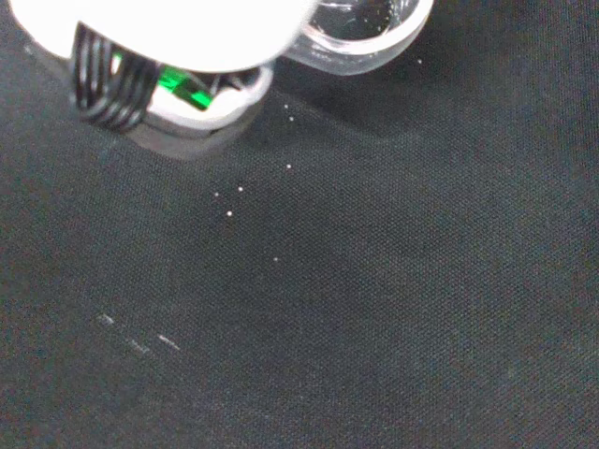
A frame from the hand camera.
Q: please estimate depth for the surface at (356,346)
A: Around 13.0cm
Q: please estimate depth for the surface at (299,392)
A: Around 12.7cm
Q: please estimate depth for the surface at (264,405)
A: Around 12.6cm
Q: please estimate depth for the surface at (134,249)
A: Around 13.6cm
